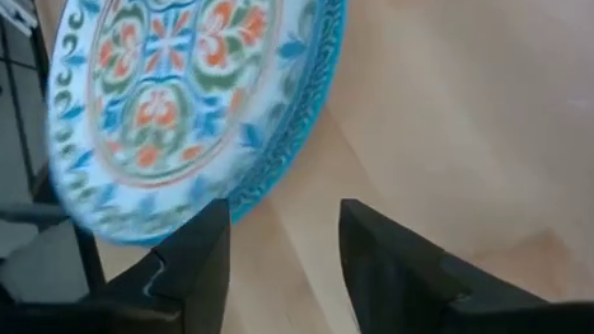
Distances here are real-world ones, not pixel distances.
spatial distance point (193, 141) to point (500, 109): 12.7 centimeters
spatial distance point (501, 196) to point (442, 226): 2.2 centimeters
spatial distance point (492, 305) to point (449, 67): 10.8 centimeters
point (500, 109)/point (193, 141) closer to camera: point (500, 109)
point (442, 226) distance from viewpoint: 15.0 centimeters
